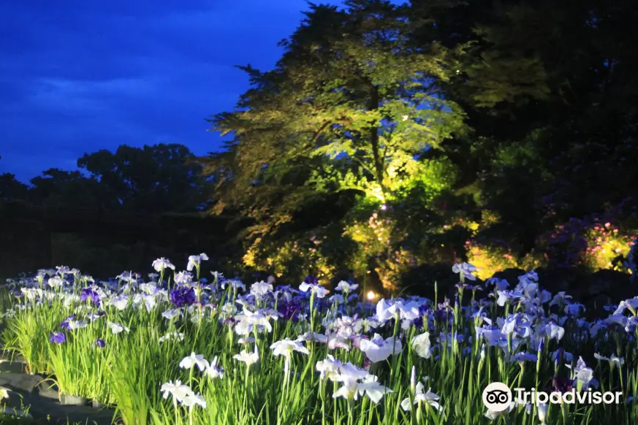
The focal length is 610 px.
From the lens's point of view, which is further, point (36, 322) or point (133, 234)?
point (133, 234)

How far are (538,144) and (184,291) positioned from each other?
413 inches

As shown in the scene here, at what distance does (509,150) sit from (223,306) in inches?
398

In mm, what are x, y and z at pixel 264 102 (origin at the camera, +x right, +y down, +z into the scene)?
(-1042, -2119, 11772)

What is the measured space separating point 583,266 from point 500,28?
5.18 m

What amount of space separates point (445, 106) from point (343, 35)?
2.54 m

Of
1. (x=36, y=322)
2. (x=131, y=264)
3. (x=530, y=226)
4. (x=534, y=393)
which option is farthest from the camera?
(x=131, y=264)

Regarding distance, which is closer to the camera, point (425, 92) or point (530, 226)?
point (530, 226)

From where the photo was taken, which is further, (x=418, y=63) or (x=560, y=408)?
(x=418, y=63)

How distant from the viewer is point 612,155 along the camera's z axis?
11.1m

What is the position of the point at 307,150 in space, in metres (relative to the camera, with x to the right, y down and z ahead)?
(-0.24, -1.29, 12.59)

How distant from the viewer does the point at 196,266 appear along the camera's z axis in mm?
3469

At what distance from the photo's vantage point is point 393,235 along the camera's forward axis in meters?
11.4

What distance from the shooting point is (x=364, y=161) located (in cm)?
1321

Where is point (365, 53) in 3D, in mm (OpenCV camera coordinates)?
(855, -2953, 11350)

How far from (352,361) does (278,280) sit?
9.88m

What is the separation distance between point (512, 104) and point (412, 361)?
482 inches

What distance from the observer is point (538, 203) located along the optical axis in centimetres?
1063

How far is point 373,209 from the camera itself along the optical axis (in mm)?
12338

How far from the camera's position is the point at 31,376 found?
13.3 feet

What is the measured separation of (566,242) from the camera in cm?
939

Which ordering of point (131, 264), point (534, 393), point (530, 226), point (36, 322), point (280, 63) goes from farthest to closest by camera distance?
point (131, 264)
point (280, 63)
point (530, 226)
point (36, 322)
point (534, 393)

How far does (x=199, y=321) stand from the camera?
340 cm
